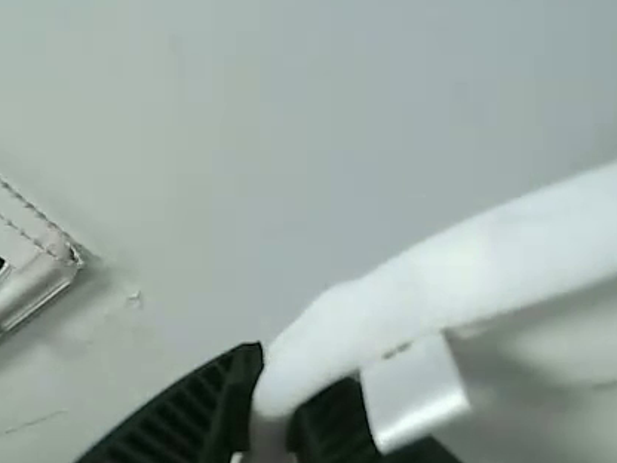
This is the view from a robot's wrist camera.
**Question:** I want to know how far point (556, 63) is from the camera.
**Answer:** It's roughly 52.5 centimeters from the lens.

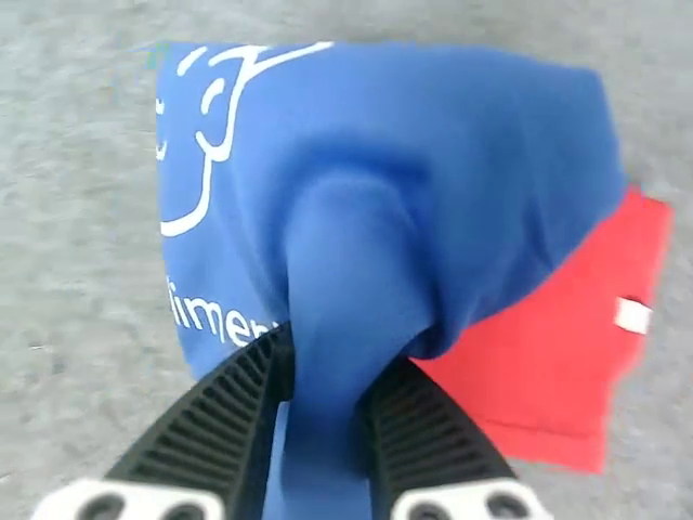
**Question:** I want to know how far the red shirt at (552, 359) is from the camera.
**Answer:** It's roughly 26.0 centimeters from the lens.

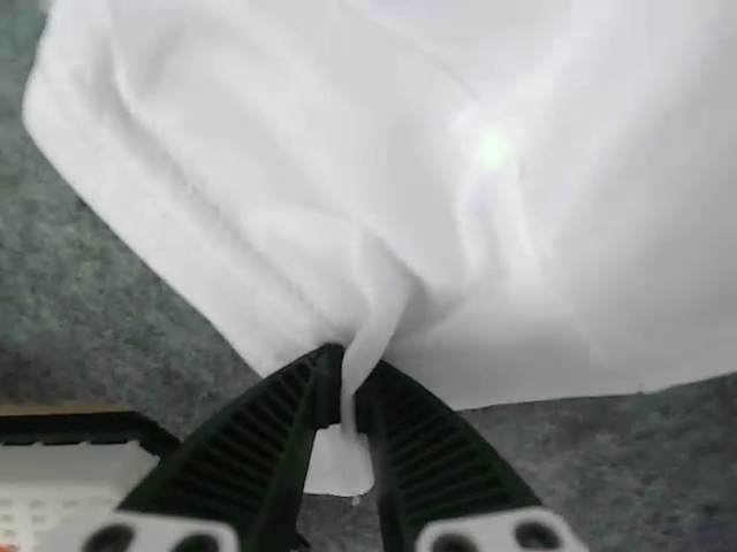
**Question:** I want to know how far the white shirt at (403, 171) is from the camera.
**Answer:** It's roughly 9.1 centimeters from the lens.

